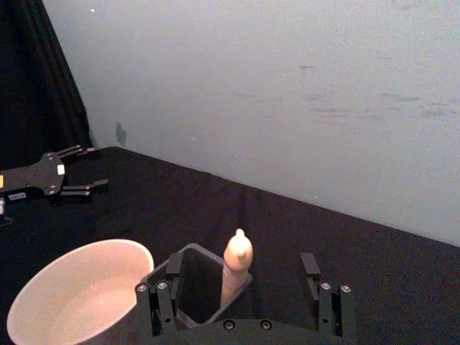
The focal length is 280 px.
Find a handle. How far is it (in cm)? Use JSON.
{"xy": [238, 260], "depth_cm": 16.6}
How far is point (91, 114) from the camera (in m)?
0.937
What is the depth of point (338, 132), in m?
0.404
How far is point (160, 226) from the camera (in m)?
0.476
